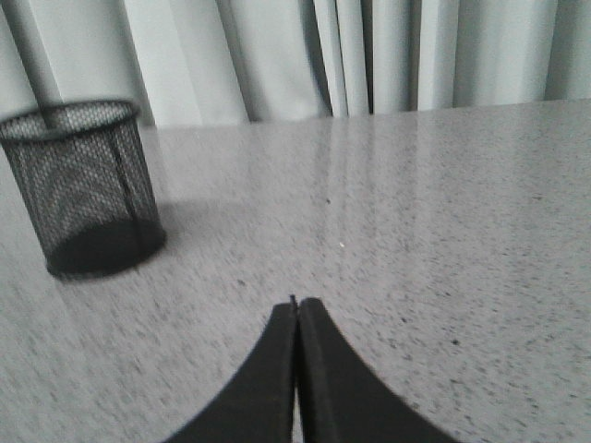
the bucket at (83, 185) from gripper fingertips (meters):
0.206
